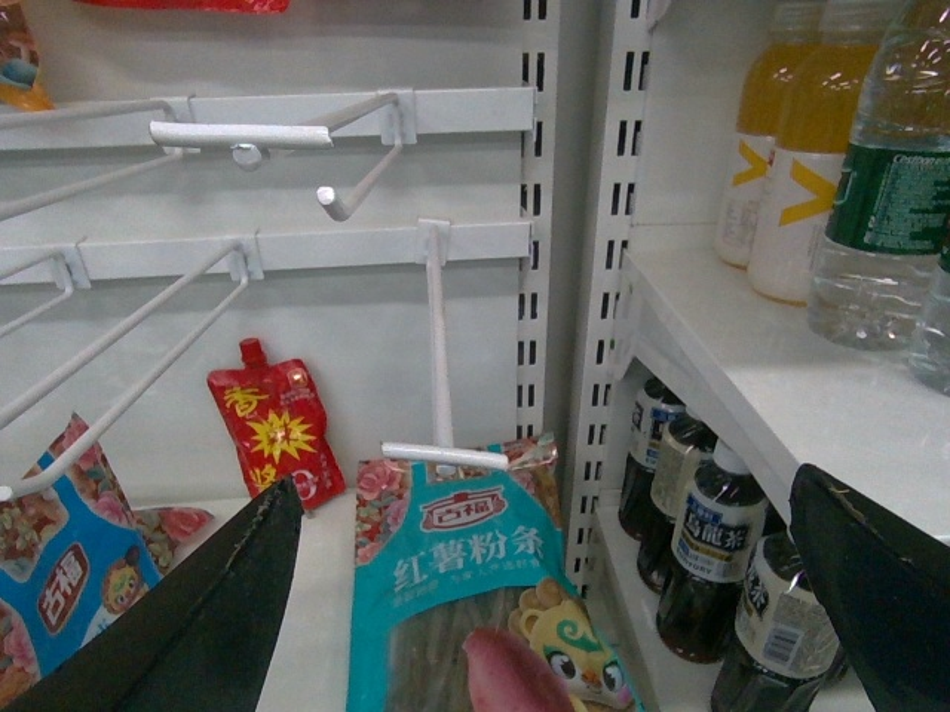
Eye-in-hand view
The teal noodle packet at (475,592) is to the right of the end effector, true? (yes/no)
No.

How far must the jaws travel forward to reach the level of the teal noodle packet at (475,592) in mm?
219 millimeters.

